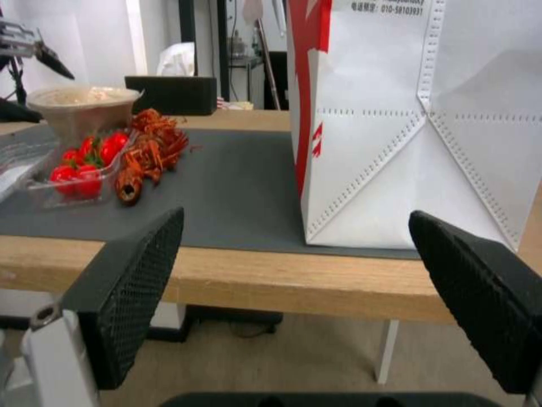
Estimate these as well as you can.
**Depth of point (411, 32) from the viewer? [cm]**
20.6 cm.

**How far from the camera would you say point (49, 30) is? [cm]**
82.2 cm.

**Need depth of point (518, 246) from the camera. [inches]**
9.8 in.

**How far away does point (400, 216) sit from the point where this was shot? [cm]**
24.6 cm.

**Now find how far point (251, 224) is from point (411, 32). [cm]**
19.3 cm.

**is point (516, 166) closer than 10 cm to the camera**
No.

